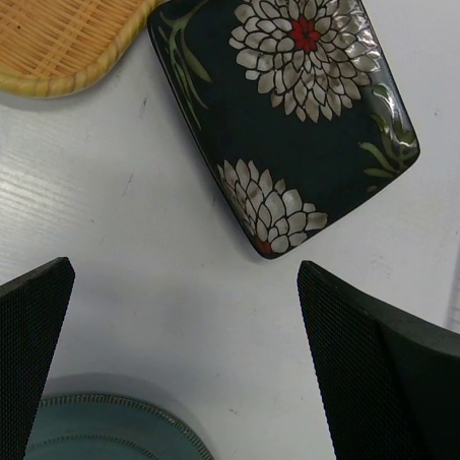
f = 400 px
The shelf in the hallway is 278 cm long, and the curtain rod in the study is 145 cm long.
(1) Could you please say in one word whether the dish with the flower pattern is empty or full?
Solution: Empty
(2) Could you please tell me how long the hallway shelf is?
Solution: 278 cm
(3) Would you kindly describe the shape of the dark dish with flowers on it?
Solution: It is square with rounded corners.
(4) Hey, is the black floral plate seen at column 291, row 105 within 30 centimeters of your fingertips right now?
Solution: yep
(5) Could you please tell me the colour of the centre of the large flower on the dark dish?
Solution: Bright red
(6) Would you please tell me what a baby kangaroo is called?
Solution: A baby kangaroo is called a joey.
